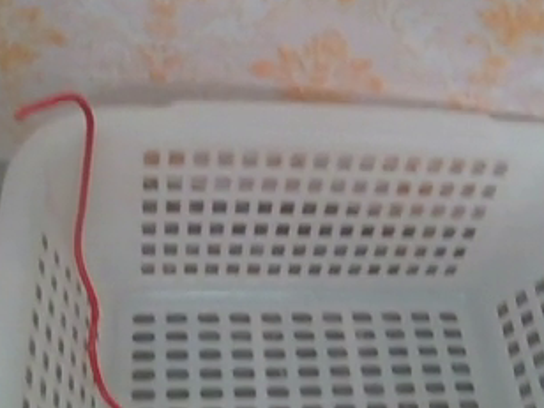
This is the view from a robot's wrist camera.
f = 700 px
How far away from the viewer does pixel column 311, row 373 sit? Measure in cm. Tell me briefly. 33.9 cm or so.
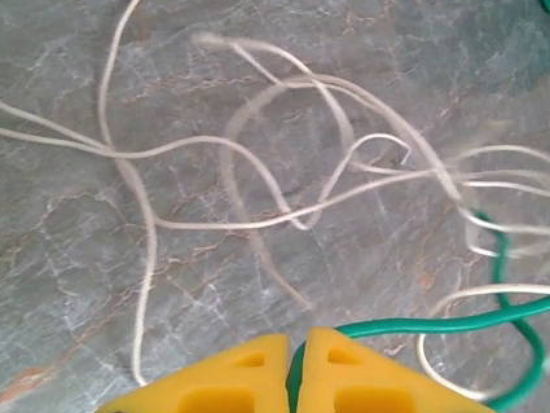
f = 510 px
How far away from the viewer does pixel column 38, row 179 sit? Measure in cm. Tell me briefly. 15.1 cm or so.
